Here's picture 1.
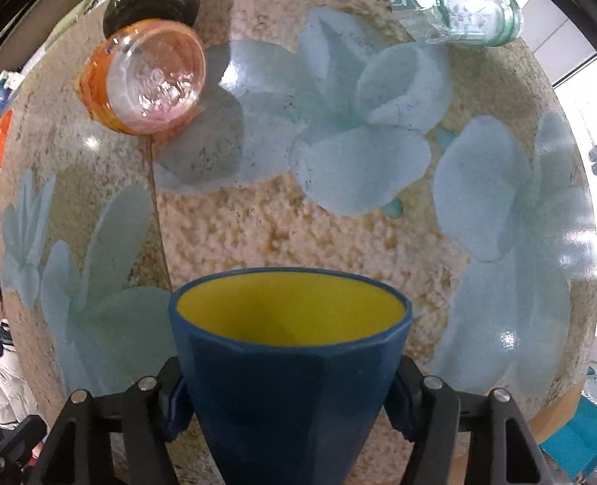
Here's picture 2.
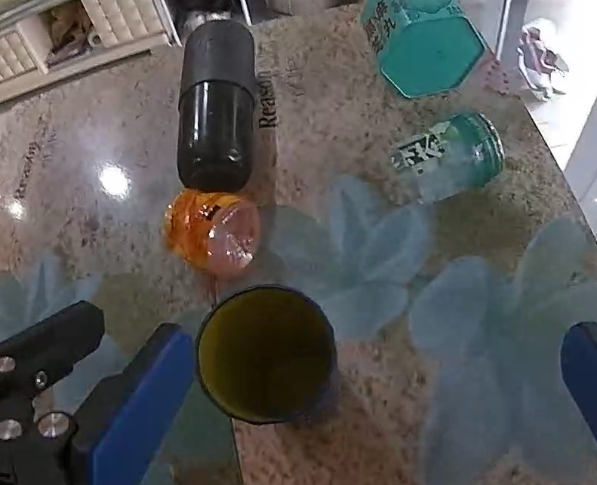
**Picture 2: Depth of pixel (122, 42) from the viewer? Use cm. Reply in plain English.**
Pixel (122, 42) lies at roughly 168.3 centimeters from the camera.

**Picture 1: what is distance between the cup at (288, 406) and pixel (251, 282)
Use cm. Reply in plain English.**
A straight line from the cup at (288, 406) to pixel (251, 282) would be 5.4 centimeters long.

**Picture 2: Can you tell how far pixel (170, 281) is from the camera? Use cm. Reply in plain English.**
The scene depth at pixel (170, 281) is 40.0 centimeters.

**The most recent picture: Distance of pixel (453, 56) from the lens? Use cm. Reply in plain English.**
Pixel (453, 56) has a depth from the camera of 40.3 centimeters.

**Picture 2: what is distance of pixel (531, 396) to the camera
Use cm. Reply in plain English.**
The image puts pixel (531, 396) at a depth of 29.9 centimeters.

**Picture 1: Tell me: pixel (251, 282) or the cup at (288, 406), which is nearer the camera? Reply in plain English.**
Weighing pixel (251, 282) against the cup at (288, 406) for camera distance, the nearer is the cup at (288, 406).

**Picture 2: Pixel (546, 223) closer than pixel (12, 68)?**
Yep

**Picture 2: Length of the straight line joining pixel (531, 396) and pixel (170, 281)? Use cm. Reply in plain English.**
From pixel (531, 396) to pixel (170, 281) it is 31.0 centimeters.

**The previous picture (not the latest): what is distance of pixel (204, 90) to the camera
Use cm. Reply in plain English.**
Pixel (204, 90) sits 13.1 centimeters from the camera.

